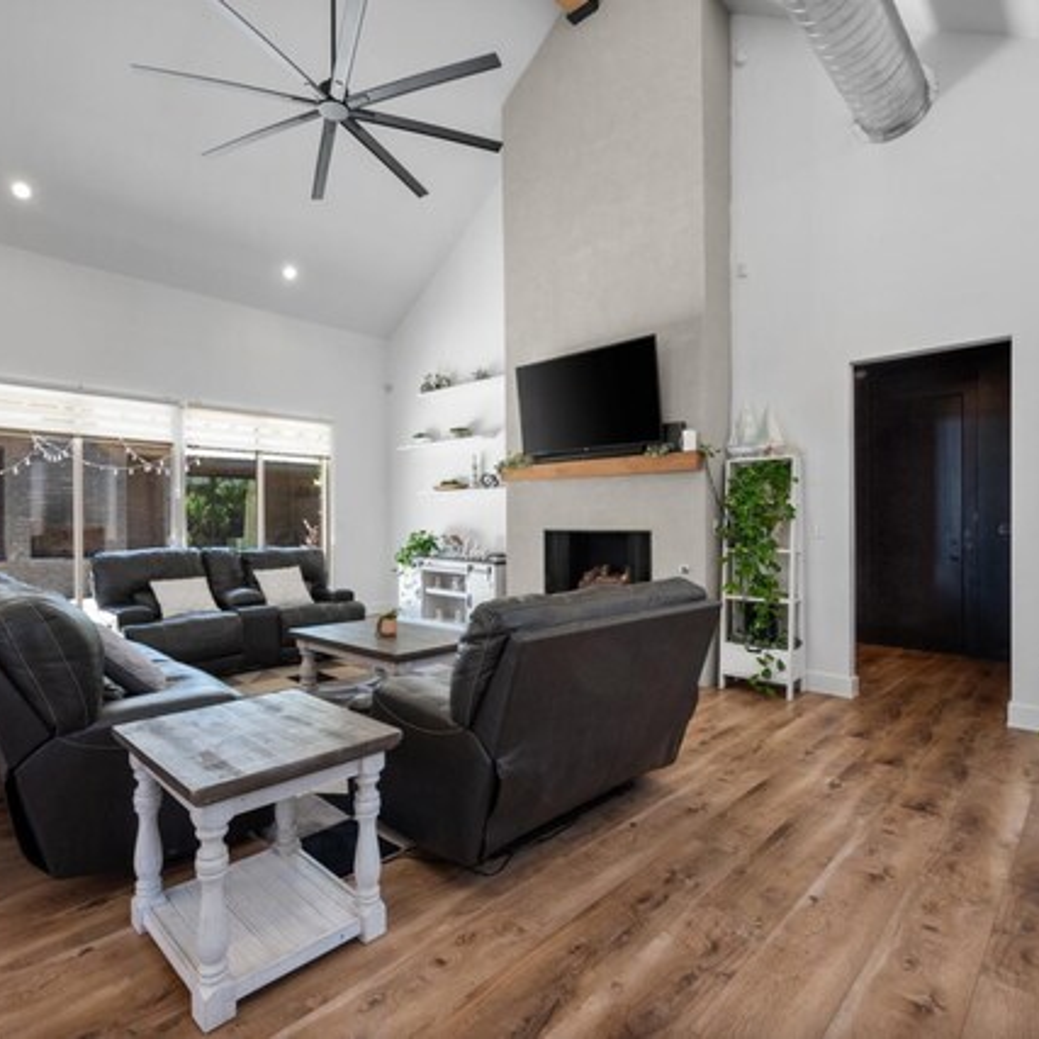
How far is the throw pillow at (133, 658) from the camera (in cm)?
253.1
